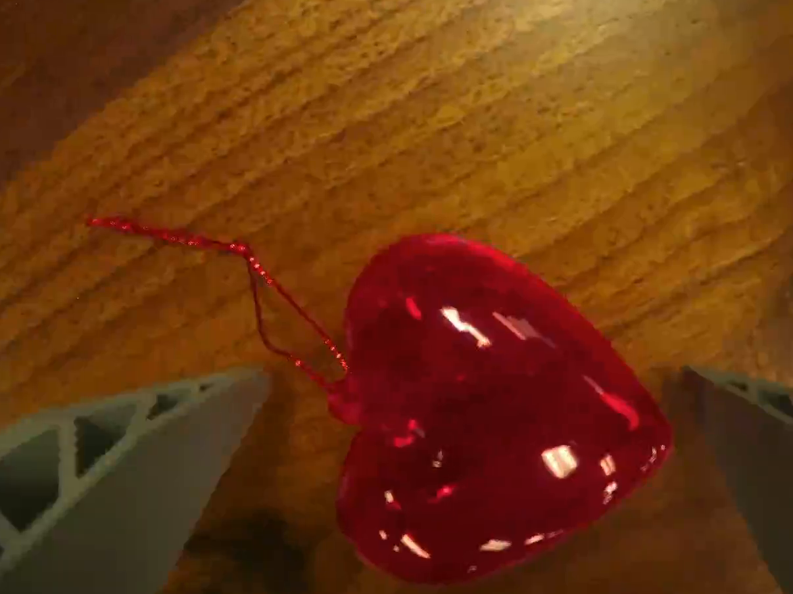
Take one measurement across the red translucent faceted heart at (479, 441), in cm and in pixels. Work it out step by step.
True size ≈ 5.7 cm
Endpoints: (354, 285), (558, 539)
Size in pixels = √((558 − 354)² + (539 − 285)²) = 326 px
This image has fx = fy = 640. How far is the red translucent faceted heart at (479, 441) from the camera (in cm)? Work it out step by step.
Depth = focal length × true size / size in pixels = 640 × 5.7 / 326 = 11.2 cm
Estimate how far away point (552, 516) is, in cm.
10.8
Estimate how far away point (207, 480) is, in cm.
9.7
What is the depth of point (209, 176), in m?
0.129
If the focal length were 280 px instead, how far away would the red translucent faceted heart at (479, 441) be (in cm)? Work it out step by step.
Depth = focal length × true size / size in pixels = 280 × 5.7 / 326 = 4.9 cm
